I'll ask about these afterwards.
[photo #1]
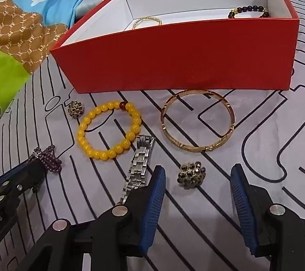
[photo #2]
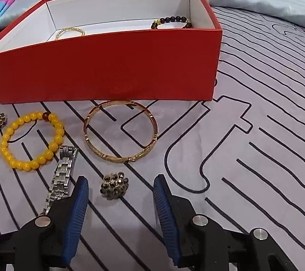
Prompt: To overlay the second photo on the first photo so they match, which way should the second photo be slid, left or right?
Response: right

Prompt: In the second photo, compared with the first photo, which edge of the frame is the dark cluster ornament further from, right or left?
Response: right

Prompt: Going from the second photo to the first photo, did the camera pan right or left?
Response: left

